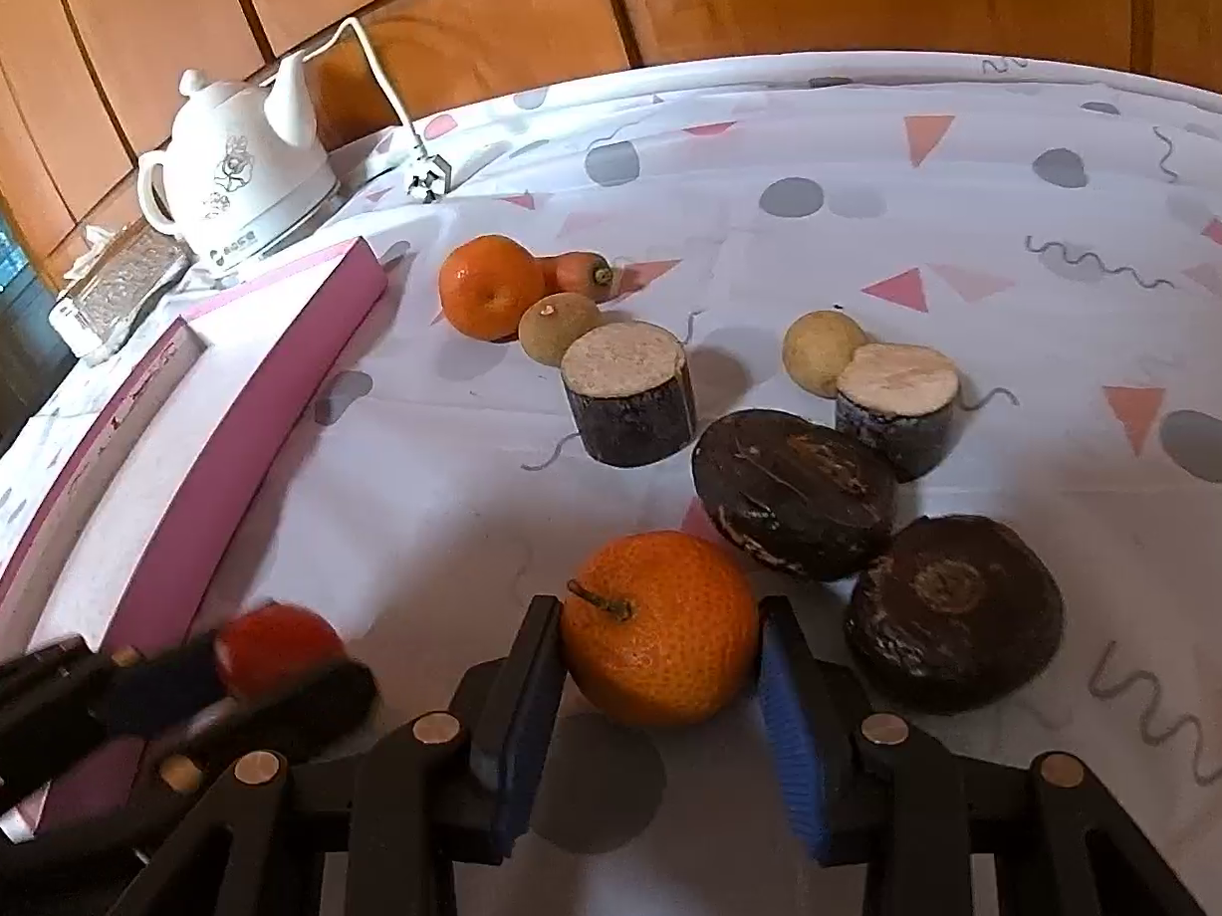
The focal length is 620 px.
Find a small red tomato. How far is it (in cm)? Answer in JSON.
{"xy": [270, 645], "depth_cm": 10.5}
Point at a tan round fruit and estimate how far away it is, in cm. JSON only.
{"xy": [823, 340], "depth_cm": 16.6}
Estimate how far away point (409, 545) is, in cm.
16.7
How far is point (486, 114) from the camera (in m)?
0.417
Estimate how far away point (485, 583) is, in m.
0.154
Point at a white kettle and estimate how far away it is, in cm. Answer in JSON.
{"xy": [242, 164], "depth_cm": 36.4}
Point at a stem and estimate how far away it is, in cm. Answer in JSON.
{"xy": [618, 608], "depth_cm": 10.4}
